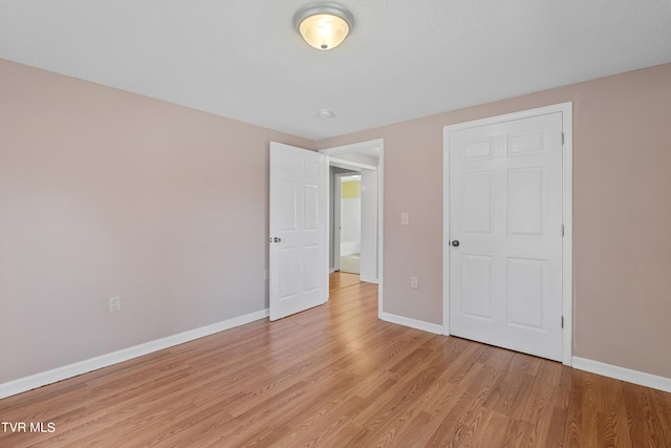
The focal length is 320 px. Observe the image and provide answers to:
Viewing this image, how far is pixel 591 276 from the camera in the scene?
244 cm

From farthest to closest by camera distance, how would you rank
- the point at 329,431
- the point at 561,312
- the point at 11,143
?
1. the point at 561,312
2. the point at 11,143
3. the point at 329,431

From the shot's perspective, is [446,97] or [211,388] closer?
[211,388]

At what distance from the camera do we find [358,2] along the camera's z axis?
1.57 metres

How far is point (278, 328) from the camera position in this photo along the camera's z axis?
11.0 ft

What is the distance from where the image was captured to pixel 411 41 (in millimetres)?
1898

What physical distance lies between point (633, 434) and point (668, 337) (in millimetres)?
857

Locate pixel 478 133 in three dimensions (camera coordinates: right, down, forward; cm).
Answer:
(135, -85, 298)

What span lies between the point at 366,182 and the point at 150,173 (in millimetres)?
3779

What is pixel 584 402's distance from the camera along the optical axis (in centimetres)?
204

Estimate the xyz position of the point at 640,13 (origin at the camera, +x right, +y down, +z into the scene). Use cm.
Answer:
(158, -109, 164)

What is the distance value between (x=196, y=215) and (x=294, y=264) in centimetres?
129

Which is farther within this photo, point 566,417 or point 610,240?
point 610,240

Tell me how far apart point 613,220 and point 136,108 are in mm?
3910

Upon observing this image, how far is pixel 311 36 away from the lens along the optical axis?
1726 mm

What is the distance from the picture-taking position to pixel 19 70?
7.05 feet

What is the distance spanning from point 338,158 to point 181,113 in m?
2.35

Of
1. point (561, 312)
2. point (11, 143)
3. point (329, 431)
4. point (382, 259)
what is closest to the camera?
point (329, 431)

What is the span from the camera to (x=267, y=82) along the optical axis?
2.48 metres

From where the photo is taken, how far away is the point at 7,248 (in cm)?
213

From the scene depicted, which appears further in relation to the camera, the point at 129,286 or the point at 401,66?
the point at 129,286

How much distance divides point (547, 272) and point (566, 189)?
2.28ft

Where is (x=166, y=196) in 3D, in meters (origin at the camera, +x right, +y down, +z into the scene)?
(-1.56, -0.25, 2.90)
